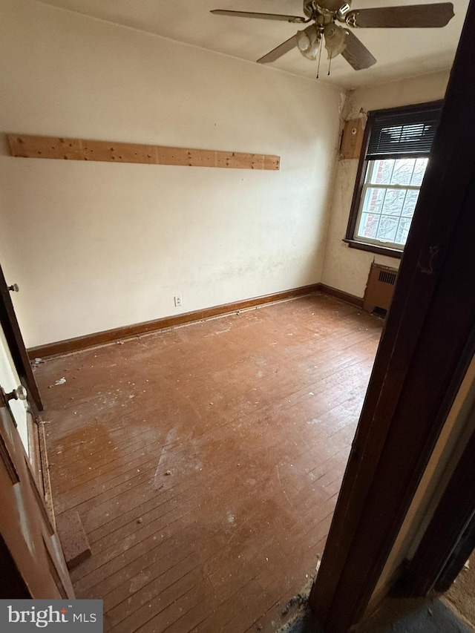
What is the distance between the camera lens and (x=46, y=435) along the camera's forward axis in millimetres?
1816

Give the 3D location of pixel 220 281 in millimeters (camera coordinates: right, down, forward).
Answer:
(-194, -389, 3334)

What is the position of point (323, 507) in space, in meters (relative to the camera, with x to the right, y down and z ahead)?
(0.42, 0.95, 1.48)

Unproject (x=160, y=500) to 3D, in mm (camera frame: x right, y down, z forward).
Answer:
(-381, 912, 1482)

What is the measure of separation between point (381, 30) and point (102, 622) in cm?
347

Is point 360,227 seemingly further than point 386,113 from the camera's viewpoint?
Yes

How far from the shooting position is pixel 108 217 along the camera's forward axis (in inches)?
98.7

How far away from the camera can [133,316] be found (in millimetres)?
2934

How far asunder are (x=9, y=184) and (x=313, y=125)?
2.98 m

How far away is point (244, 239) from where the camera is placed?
131 inches

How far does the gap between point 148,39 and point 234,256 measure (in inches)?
74.3

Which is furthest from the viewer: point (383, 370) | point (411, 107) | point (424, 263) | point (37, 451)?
point (411, 107)

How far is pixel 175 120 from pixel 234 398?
7.69ft

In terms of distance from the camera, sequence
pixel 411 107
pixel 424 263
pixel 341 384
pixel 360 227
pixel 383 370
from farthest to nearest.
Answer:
pixel 360 227 > pixel 411 107 > pixel 341 384 > pixel 383 370 > pixel 424 263

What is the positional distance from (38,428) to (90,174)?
1.87 metres

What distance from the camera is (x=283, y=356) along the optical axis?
107 inches

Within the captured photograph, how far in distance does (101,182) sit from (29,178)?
48 cm

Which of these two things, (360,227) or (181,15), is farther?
(360,227)

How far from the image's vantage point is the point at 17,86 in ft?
6.38

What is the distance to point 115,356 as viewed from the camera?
2639mm

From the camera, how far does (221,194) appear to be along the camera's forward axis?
2990 mm

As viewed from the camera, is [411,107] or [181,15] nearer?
[181,15]

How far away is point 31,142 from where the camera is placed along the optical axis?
205 cm
